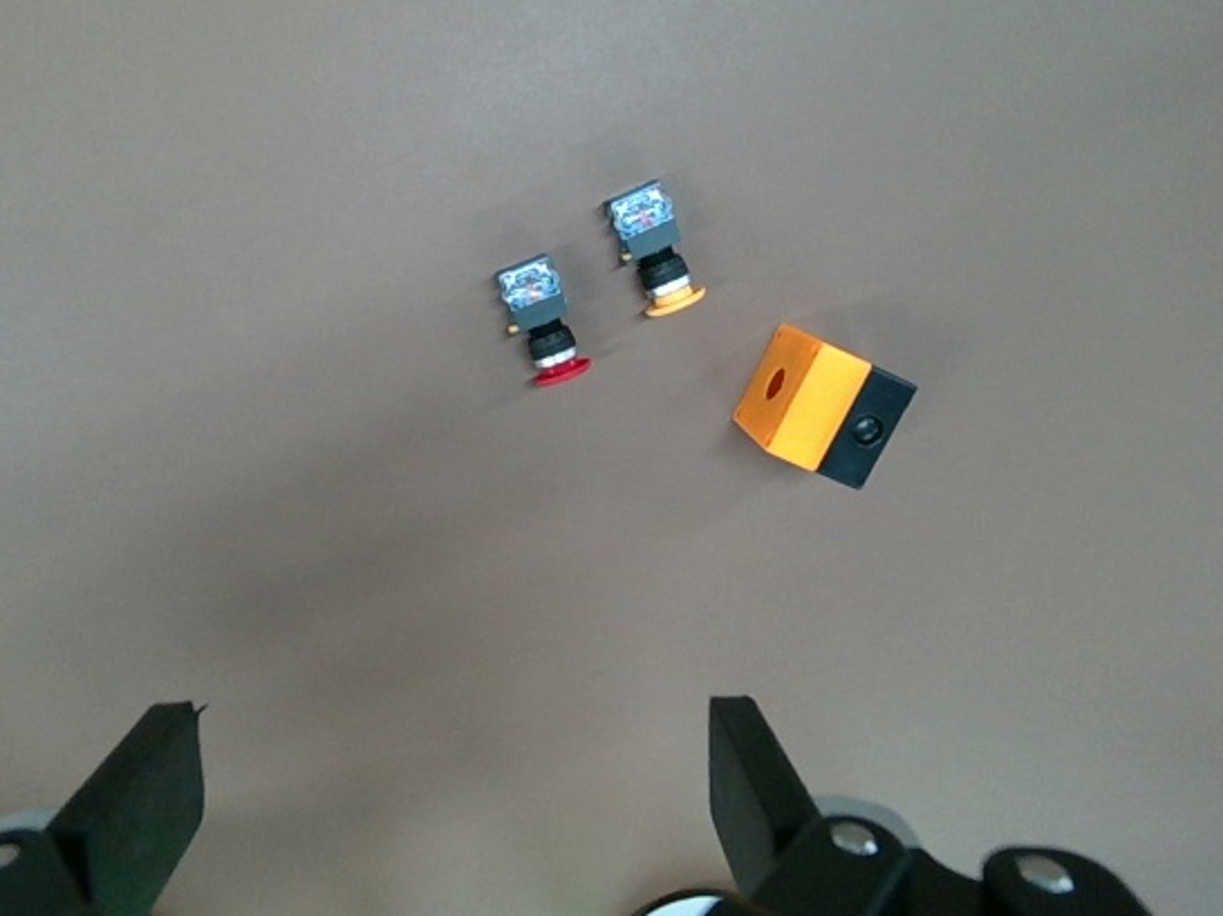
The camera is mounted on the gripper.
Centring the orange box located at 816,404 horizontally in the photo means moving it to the left.
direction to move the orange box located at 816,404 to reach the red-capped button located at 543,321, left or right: left
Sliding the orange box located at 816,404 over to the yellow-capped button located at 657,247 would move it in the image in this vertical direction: up.
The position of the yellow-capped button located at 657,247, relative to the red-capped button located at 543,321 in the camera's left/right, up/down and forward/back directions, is 2.7 inches right, 1.7 inches up and 0.2 inches back.
